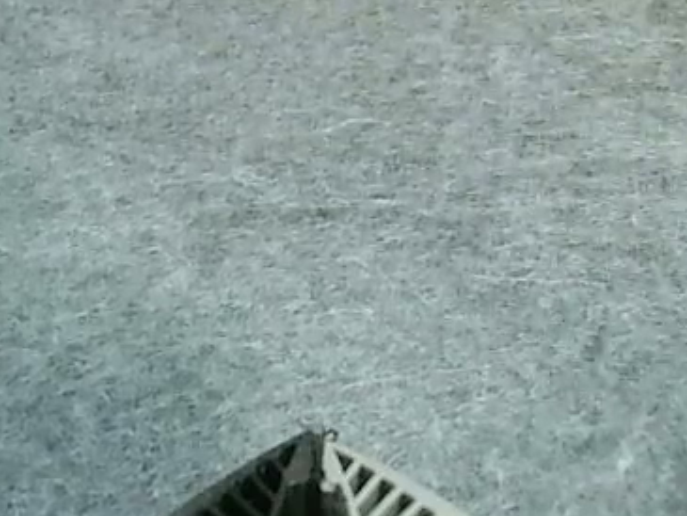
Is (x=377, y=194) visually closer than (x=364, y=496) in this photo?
No

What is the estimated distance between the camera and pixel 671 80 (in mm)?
236

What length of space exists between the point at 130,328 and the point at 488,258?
0.088 m

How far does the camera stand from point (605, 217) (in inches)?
8.49

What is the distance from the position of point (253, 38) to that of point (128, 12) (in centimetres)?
3.6

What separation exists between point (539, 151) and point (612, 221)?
0.088 feet

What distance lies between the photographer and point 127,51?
0.792ft

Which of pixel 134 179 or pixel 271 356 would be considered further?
pixel 134 179

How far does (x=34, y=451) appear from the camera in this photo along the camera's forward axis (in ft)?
0.621

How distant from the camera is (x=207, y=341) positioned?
0.201m

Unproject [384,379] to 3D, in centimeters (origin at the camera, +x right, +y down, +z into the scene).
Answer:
(1.0, 2.8, 19.6)

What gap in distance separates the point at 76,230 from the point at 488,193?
104 millimetres

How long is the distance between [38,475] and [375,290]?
0.286 feet

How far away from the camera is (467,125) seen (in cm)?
22.9

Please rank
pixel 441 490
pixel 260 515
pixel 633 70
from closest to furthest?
pixel 260 515 < pixel 441 490 < pixel 633 70

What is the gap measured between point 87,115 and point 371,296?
3.61 inches

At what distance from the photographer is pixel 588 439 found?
0.189m

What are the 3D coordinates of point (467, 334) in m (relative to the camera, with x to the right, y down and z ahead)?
(0.030, 0.018, 0.201)

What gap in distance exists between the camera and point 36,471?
187mm

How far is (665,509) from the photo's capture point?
0.595 feet

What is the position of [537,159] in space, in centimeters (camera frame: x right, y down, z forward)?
(5.1, -2.6, 22.4)

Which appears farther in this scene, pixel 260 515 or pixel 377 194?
pixel 377 194

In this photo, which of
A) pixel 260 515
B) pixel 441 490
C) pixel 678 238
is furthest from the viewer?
pixel 678 238
